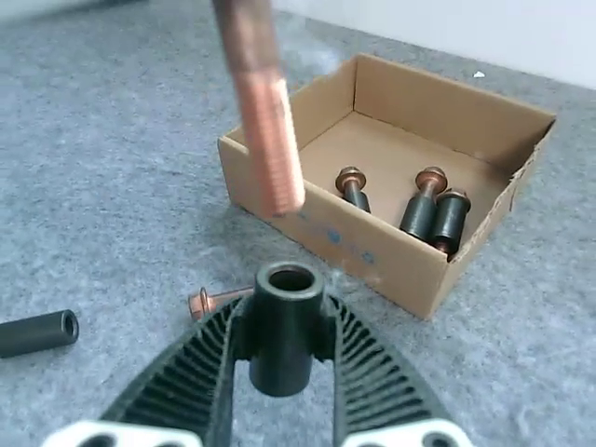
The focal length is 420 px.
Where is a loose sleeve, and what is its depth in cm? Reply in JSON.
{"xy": [37, 333], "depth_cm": 20.4}
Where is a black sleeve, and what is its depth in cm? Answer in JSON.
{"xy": [281, 328], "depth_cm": 10.8}
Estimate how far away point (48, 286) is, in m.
0.241
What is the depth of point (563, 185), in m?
0.290
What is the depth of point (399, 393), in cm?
8.5
